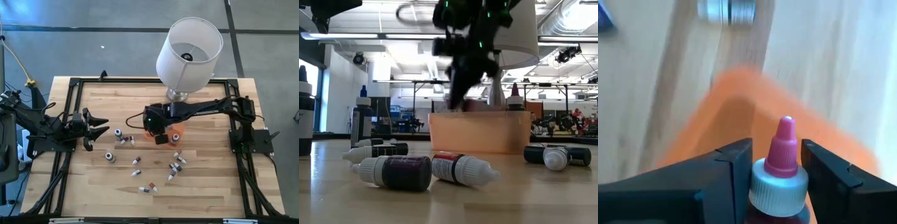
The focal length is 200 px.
From the viewpoint of this photo, the bottle at pixel 779,177 is 8 cm away.
Looking at the orange box at pixel 743,118 and point 726,148, what sits nearer the lens is point 726,148.
Between point 877,129 and point 787,175, the more distant from the lens is point 877,129.
Looking through the camera, point 835,86 is about 20 cm away.
In camera coordinates, point 684,78 has a depth of 18 cm.
